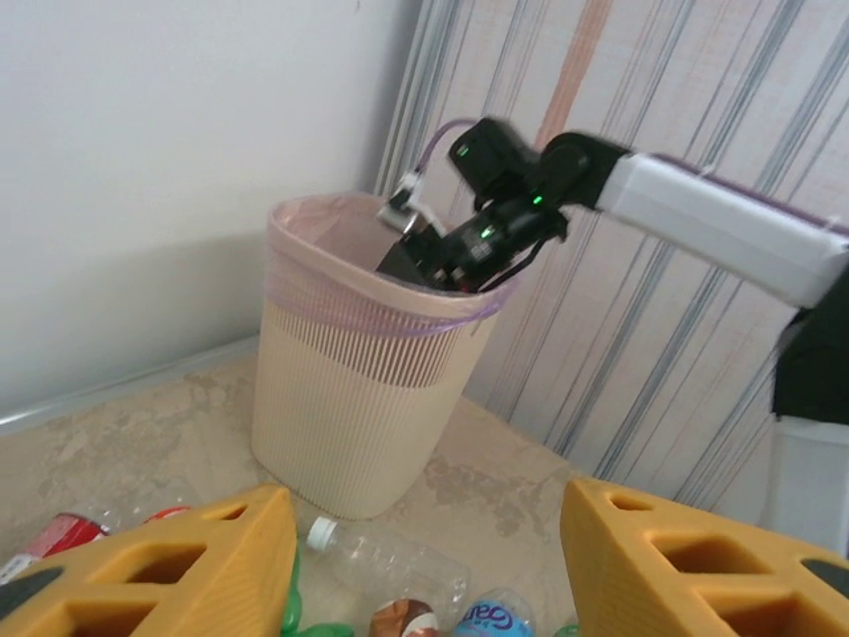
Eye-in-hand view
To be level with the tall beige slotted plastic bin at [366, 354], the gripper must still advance 0.345 meters.
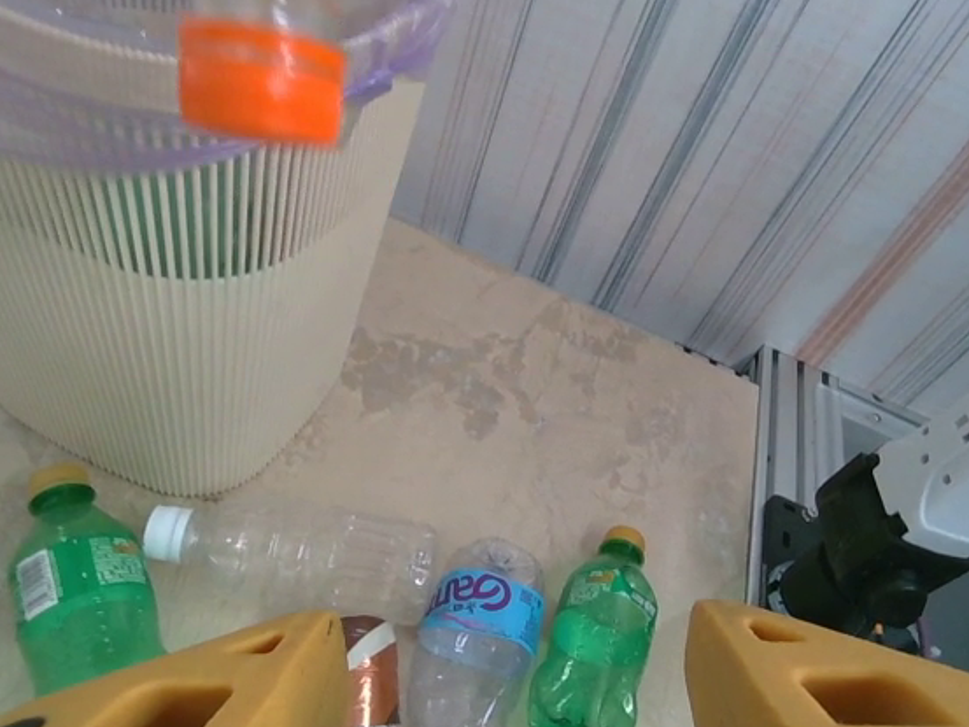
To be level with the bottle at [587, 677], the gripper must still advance 0.203 meters.
